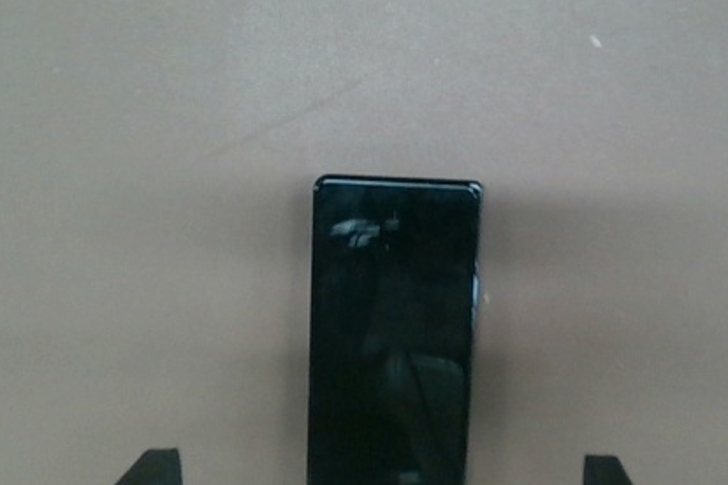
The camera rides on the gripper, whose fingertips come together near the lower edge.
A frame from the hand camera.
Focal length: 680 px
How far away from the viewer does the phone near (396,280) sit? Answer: Roughly 28.7 centimetres.
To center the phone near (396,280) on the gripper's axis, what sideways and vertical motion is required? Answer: Left: 0.4 centimetres and up: 2.1 centimetres.
